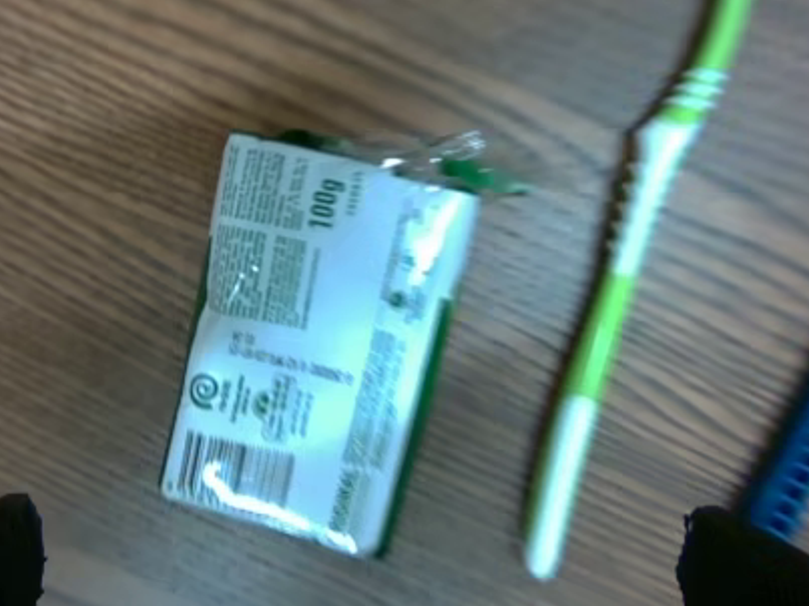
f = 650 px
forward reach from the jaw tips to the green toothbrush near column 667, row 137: 8.5 centimeters
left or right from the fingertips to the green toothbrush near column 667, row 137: Right
